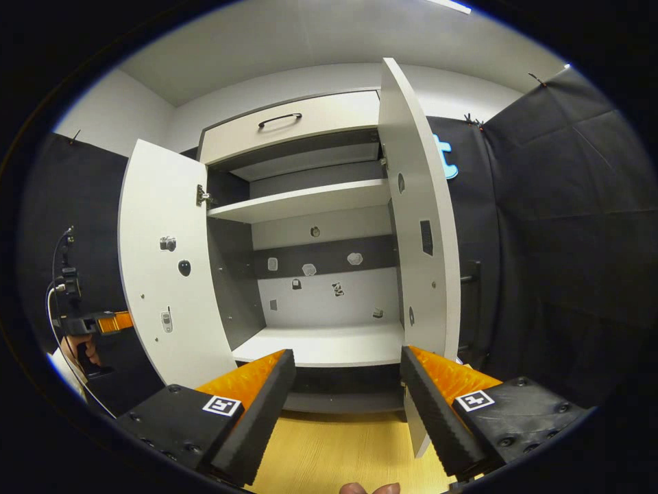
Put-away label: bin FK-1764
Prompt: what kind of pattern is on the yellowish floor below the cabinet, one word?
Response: Woodgrain

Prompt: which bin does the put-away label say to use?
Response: The label says to use bin FK-1764.

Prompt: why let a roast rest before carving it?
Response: Resting lets the juices settle back into the meat so fewer run out when it's cut.

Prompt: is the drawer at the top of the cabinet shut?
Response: Yes, it's shut.

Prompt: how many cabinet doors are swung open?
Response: Two cabinet doors are open.

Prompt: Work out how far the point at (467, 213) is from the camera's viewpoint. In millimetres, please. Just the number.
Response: 711

